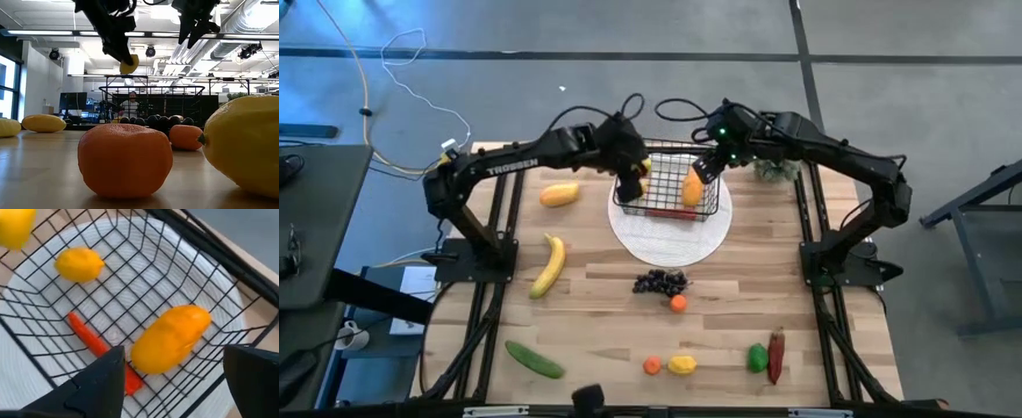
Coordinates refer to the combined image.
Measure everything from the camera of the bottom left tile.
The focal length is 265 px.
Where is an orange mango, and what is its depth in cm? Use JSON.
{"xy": [170, 339], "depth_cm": 32.2}
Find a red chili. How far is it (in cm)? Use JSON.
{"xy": [96, 344], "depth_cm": 35.9}
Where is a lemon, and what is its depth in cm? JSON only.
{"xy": [80, 264], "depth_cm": 36.0}
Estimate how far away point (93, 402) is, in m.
0.06
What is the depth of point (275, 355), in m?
0.08
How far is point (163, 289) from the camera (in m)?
0.39
